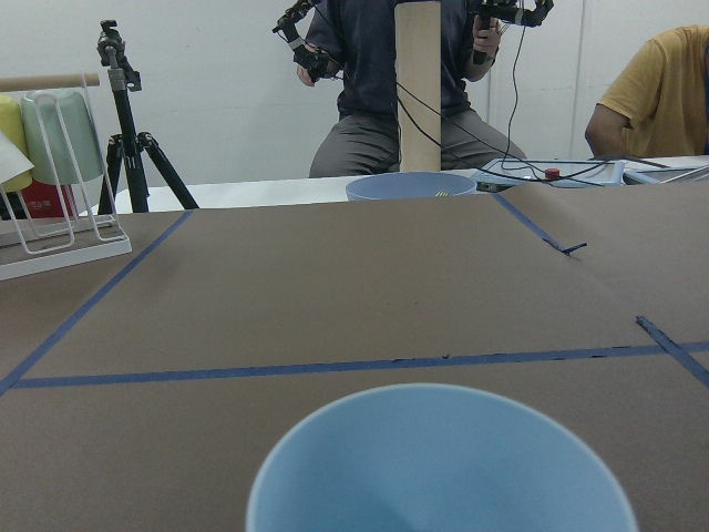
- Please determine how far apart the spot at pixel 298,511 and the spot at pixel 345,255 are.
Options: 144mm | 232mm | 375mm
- 375mm
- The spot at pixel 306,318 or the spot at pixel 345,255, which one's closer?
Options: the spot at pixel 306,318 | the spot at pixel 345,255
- the spot at pixel 306,318
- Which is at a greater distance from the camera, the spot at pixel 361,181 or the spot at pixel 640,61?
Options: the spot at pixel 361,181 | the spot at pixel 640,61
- the spot at pixel 640,61
